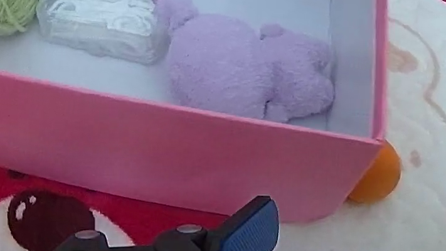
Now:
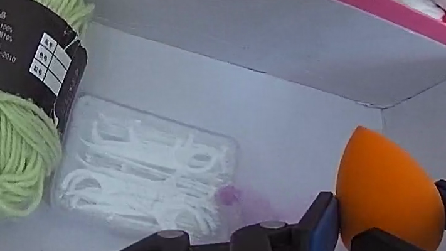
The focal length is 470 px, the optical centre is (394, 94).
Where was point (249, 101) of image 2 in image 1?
out of view
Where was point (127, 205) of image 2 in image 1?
[89, 14]
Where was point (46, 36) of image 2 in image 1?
out of view
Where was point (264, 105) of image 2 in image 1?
out of view
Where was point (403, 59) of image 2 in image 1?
out of view
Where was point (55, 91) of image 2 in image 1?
out of view
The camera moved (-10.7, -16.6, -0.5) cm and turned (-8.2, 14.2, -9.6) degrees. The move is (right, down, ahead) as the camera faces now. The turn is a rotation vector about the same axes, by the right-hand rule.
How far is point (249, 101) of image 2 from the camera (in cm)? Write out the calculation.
Match in image 1: out of view, so can't triangulate
Depth by eye ~ 26.9 cm
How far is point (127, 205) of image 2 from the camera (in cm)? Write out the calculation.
Match in image 1: (89, 14)
Lens distortion: too large to triangulate
Depth by eye ~ 18.5 cm
